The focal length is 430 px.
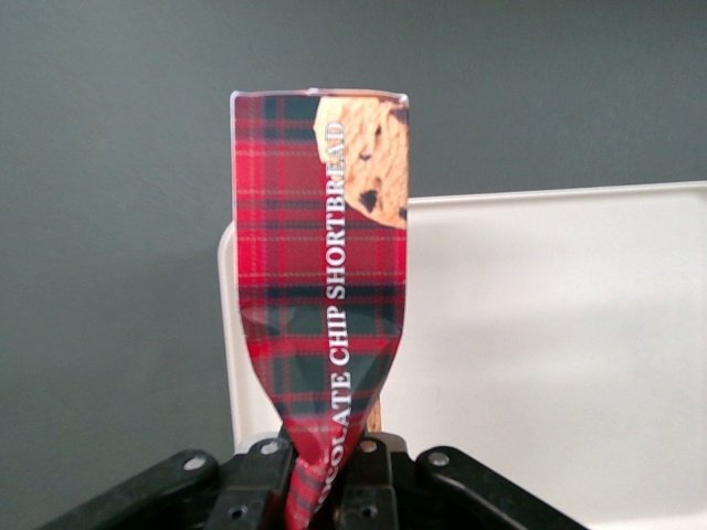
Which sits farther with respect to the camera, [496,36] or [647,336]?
[647,336]

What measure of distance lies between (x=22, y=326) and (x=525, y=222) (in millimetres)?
369

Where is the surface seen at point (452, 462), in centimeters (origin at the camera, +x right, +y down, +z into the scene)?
(2.4, 4.7, 10.6)

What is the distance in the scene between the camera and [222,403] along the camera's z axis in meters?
0.32

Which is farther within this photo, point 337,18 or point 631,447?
point 631,447

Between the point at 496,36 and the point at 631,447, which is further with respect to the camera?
the point at 631,447

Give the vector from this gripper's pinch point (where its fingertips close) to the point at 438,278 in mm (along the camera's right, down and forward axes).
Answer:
(72, -47, 151)

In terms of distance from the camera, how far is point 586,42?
0.30m

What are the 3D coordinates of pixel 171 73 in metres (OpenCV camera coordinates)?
(-0.127, -0.135, 0.292)

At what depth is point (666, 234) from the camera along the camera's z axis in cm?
31.6

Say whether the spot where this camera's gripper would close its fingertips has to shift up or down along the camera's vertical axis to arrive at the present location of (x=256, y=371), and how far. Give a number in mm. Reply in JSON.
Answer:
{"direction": "up", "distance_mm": 30}

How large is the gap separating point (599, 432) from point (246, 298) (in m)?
0.34

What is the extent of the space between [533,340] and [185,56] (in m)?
0.32

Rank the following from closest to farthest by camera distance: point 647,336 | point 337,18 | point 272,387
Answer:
point 272,387, point 337,18, point 647,336

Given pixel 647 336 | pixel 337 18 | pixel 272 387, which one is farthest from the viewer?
pixel 647 336

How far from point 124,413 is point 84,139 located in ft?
0.65

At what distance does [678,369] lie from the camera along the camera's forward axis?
326 millimetres

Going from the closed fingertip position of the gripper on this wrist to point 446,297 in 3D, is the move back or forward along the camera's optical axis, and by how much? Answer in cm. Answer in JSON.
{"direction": "forward", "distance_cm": 15.2}

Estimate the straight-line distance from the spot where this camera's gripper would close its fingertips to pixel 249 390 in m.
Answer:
0.17

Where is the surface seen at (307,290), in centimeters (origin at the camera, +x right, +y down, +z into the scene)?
(-1.1, 0.4, 9.6)

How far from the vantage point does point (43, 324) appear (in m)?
0.30

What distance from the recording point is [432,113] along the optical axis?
300mm

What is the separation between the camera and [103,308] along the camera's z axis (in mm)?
305

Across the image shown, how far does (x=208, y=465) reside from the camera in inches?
4.25

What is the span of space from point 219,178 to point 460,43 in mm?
192

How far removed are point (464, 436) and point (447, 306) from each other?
10.2 cm

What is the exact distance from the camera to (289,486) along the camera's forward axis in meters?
0.10
